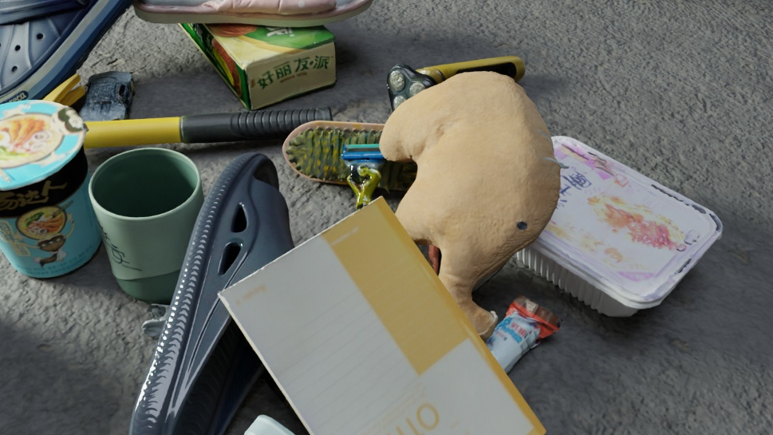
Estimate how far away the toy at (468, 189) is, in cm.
57.5
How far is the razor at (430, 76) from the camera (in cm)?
80.1
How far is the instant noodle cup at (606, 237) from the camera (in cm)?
62.7
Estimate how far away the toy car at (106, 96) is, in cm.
78.6
